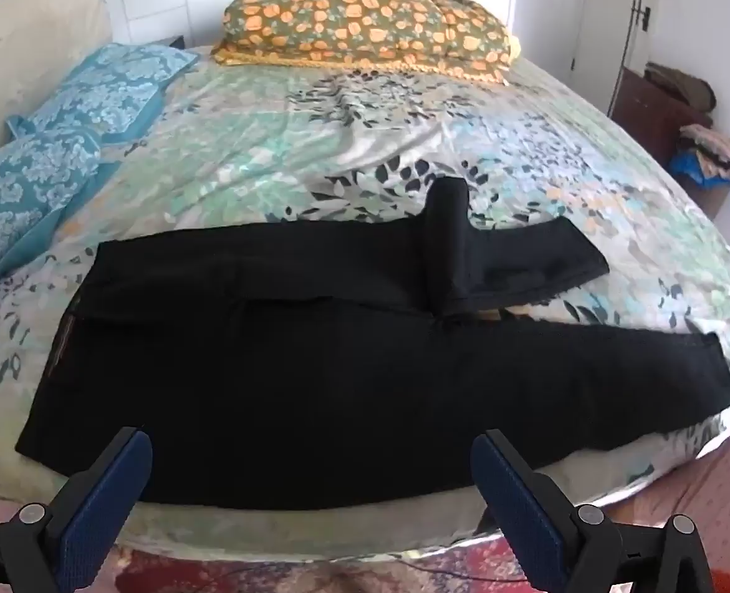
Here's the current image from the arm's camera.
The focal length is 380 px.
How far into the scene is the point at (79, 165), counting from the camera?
Roughly 23.5 inches from the viewpoint.
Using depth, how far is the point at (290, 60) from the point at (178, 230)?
Around 34.2 inches.
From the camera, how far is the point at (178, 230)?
Depth: 20.7 inches.
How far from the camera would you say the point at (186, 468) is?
That's 11.4 inches.
